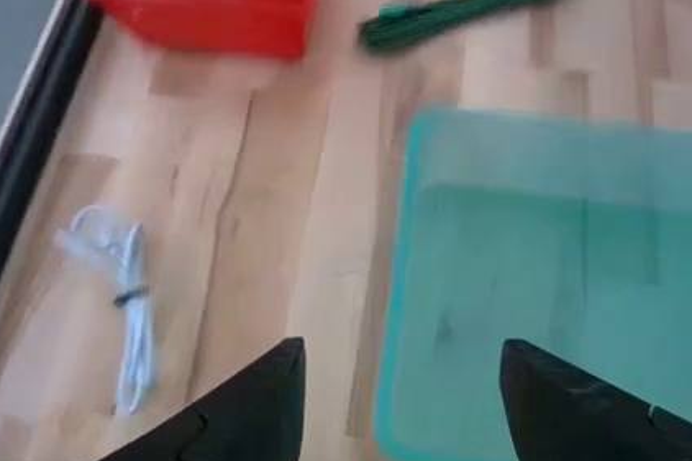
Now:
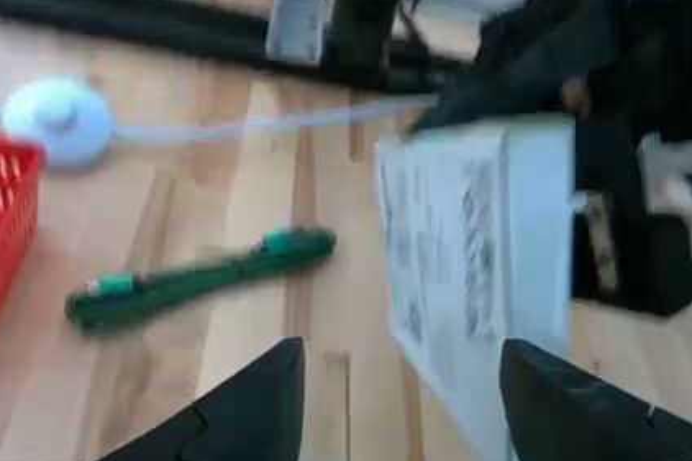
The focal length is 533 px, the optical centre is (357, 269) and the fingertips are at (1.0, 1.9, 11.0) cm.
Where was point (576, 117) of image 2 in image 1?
out of view
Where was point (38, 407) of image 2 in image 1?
[347, 106]
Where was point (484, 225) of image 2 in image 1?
out of view
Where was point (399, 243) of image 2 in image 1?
out of view
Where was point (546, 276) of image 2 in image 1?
out of view
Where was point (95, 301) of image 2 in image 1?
[378, 24]
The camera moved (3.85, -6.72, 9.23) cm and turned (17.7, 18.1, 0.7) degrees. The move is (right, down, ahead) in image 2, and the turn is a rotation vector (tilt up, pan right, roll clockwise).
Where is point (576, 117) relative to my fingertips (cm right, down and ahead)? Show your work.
Match in image 1: out of view, so can't triangulate
Estimated depth ≈ 18.6 cm
Right of the camera = (x − centre x) × depth / focal length = (576 − 357) × 18.6 / 533 = 7.6 cm
Down from the camera = (y − centre y) × depth / focal length = (117 − 269) × 18.6 / 533 = -5.3 cm
Offset = (right, down, depth) − fingertips = (7.6, -5.3, 18.6) − (1.0, 1.9, 11.0) = (6.6, -7.2, 7.6) cm
Between the fingers? no
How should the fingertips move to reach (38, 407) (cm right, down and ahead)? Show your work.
Match in image 1: (347, 106)
Lens distortion: small
With the camera's turn undone = (347, 106) rotated by (-17.7, -18.1, -0.7) degrees = (174, 274)
Disparity in x = 174 − 38 = 136 px
Pixels from centre = 174 − 357 = -183 px
Depth = (focal length × move right − pixels from centre × move ahead) / disparity = (533 × 3.85 − (-183) × 9.23) / 136 = (2052.05 − (-1689.09)) / 136 = 3741.14 / 136 = 27.5 cm
Right of the camera ≈ -16.6 cm
Down from the camera ≈ 7.2 cm
Offset = (right, down, depth) − fingertips = (-16.6, 7.2, 27.5) − (1.0, 1.9, 11.0) = (-17.6, 5.3, 16.5) cm
Between the fingers? no
